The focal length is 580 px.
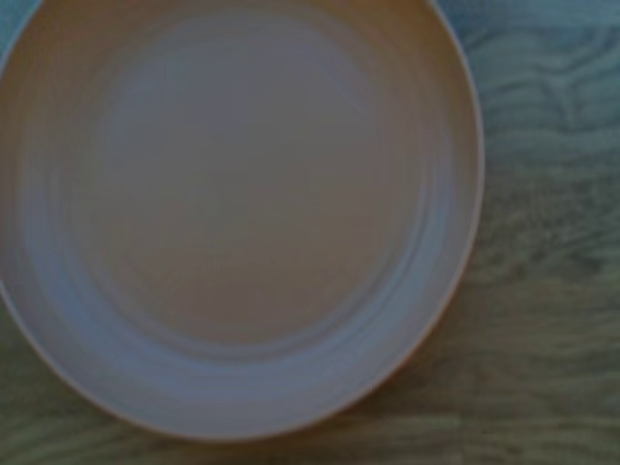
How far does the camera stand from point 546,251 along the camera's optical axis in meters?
0.243

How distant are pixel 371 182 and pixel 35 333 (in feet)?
0.499

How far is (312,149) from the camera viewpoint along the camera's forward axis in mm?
253

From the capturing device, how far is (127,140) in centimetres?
26.1

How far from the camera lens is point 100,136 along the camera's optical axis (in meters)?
0.262

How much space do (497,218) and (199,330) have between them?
0.444 feet

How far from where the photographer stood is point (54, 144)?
260 mm

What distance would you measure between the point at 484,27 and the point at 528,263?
105mm

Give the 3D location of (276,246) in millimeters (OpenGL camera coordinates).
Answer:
(-18, -5, -250)

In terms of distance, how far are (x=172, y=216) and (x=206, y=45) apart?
79 millimetres

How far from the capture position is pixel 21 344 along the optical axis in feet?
0.845

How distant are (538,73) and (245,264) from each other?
0.151 meters

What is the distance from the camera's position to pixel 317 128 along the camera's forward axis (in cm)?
25.4

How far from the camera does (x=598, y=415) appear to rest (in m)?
0.234

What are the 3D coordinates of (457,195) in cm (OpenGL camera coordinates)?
(5.7, 1.7, -23.6)

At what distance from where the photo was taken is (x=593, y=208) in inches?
9.59

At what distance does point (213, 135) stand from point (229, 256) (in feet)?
0.178

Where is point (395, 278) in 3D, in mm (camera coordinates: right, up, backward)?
(32, -18, -243)
